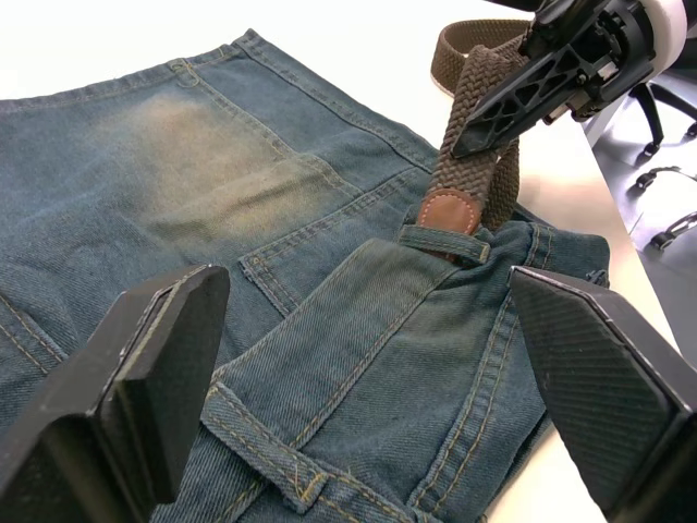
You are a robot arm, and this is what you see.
The segment joining the spot at pixel x=5, y=151 and the belt at x=454, y=174 has a length of 303 millimetres.
The camera is separated from the spot at pixel x=5, y=151 by 292 millimetres.
Looking at the spot at pixel x=282, y=53 and the belt at x=454, y=174, the one further back is the spot at pixel x=282, y=53.
The spot at pixel x=319, y=341 sits 207 millimetres from the camera.
Of the spot at pixel x=319, y=143 and the spot at pixel x=541, y=314, the one with the larger depth is the spot at pixel x=319, y=143.
Looking at the spot at pixel x=328, y=486 and the spot at pixel x=285, y=154, the camera sits closer to the spot at pixel x=328, y=486.
The distance separating the spot at pixel x=319, y=143 and the spot at pixel x=541, y=314 is roughly 264 millimetres.
